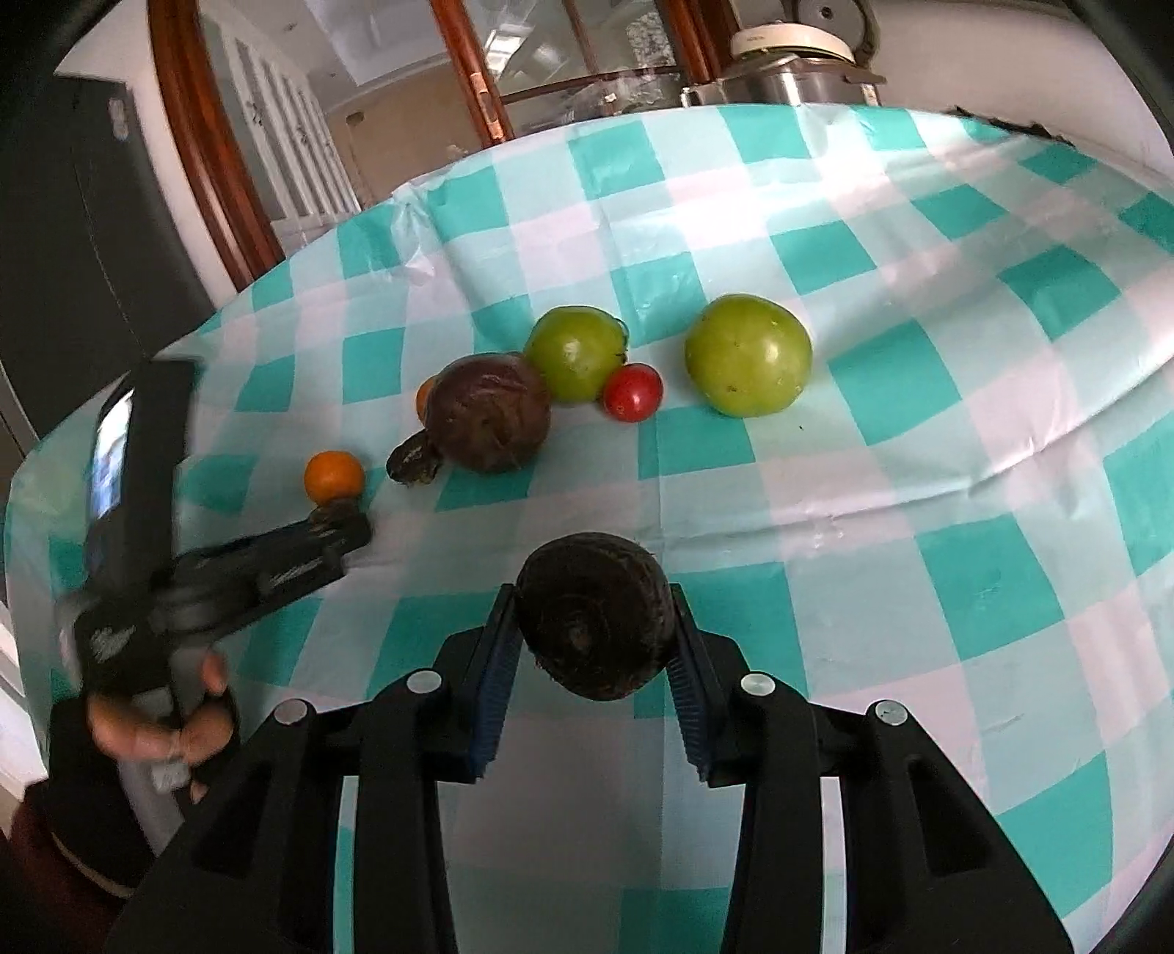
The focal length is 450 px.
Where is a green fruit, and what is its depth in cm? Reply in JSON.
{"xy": [748, 352], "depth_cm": 19.0}
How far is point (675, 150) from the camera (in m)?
0.247
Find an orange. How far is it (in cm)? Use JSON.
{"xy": [332, 475], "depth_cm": 24.7}
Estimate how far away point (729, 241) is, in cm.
26.0
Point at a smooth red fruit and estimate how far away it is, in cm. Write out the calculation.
Position in the image: (633, 392)
Edges: (619, 420), (647, 364)
Apparent size = sqrt((647 - 619)**2 + (420 - 364)**2) = 63 px
Actual size ~ 3.4 cm
Depth = focal length * actual size / apparent size = 450 * 3.4 / 63 = 24.3 cm
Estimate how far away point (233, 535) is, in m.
0.244
